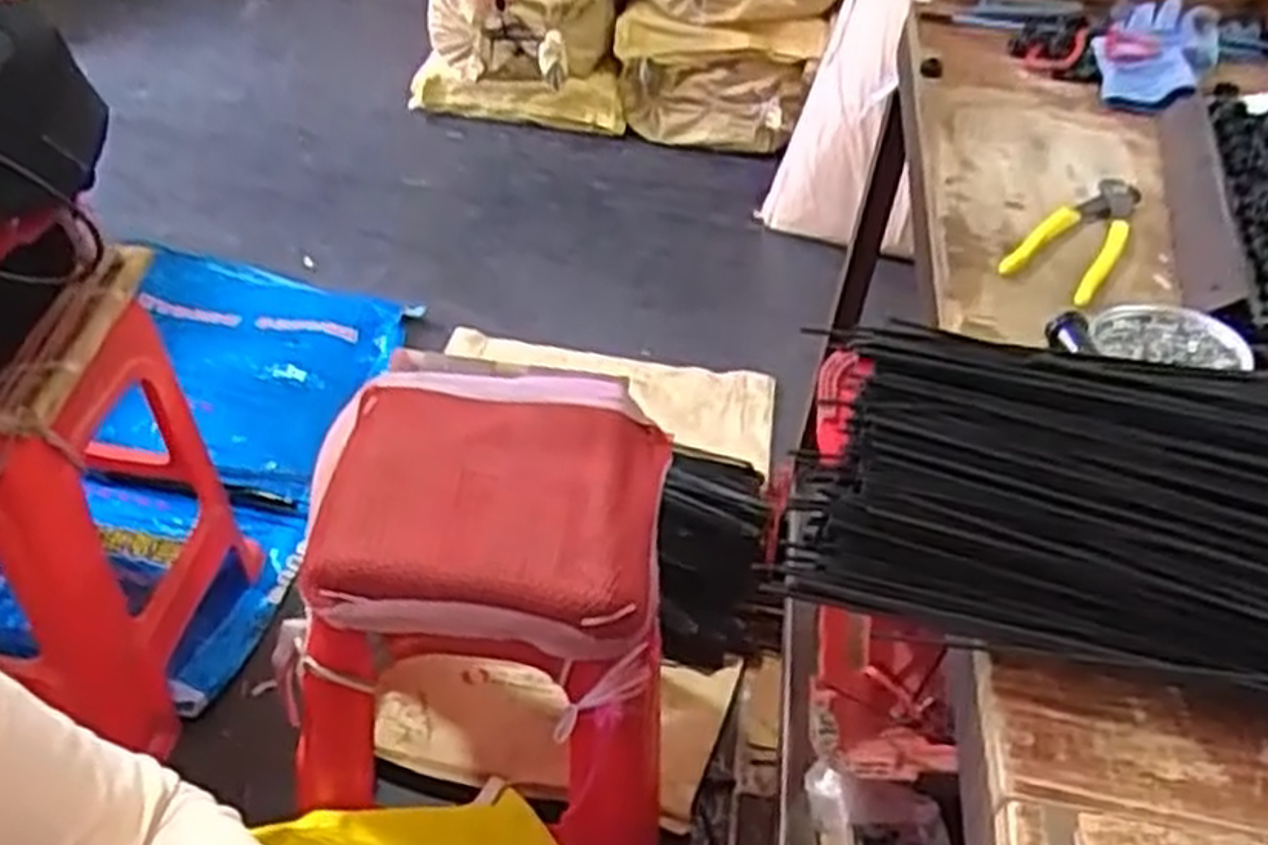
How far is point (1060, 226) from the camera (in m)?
0.771
